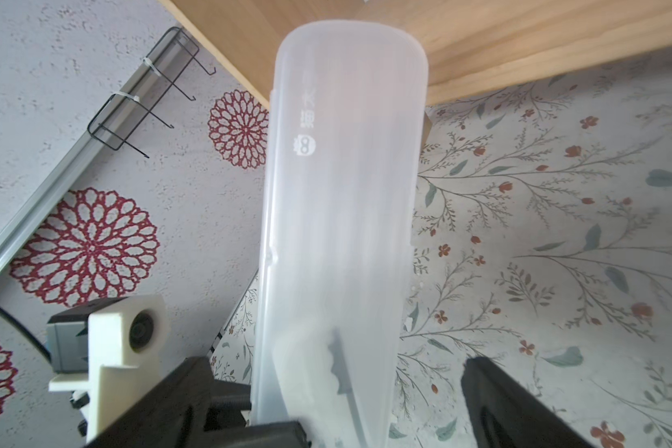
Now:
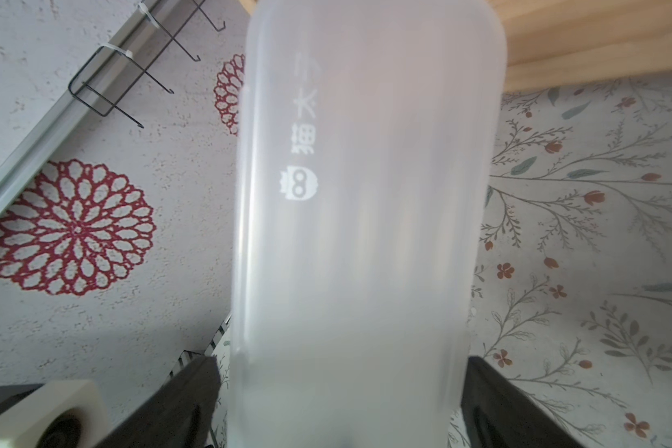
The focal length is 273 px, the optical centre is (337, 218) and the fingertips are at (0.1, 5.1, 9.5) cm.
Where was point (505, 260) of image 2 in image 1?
[444, 242]
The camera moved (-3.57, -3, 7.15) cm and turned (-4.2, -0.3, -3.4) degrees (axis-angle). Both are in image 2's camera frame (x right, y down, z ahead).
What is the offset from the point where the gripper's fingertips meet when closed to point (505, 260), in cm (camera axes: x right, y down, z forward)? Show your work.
Match in image 1: (444, 242)
Lens distortion: small
Corrected for the turn = (444, 242) rotated by (4.2, 0.3, 3.4) degrees = (444, 228)
Shift in x = 444 − 505 = -61 px
Pixels from centre = 444 − 337 = 107 px
Depth = (focal length × move right − pixels from centre × move ahead) ÷ shift = (273 × (-3.57) − 107 × 7.15) ÷ (-61) = (-974.61 − 765.05) ÷ (-61) = -1739.66 ÷ (-61) = 28.5 cm
Right of the camera ≈ 17.6 cm
Down from the camera ≈ 4.2 cm
Offset = (right, down, depth) − fingertips = (17.6, 4.2, 28.5) − (0.1, 5.1, 9.5) = (17.5, -0.9, 19.0) cm
Would closing now pinch that exact spot? no
